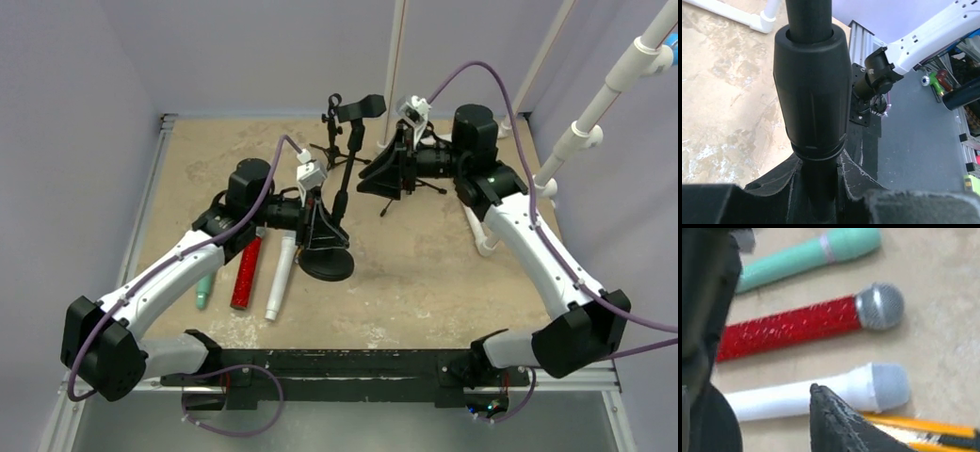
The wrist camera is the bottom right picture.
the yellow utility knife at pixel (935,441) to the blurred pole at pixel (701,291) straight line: 37.5 centimetres.
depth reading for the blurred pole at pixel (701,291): 14.3 centimetres.
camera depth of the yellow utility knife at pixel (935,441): 47.8 centimetres.
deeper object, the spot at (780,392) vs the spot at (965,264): The spot at (965,264).
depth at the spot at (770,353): 58.1 centimetres.
